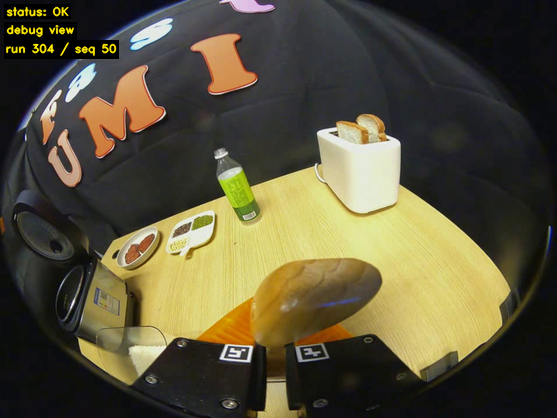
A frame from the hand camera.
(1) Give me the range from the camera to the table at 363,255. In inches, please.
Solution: 10.8 inches
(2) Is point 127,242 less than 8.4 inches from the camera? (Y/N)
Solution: N
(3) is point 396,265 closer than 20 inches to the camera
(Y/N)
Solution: Y
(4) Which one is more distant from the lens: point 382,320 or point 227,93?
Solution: point 227,93
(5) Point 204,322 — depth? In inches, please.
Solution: 9.3 inches
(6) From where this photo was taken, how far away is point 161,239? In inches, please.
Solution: 20.3 inches
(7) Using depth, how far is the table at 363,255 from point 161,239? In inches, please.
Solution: 22.8 inches
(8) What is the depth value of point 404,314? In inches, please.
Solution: 6.4 inches
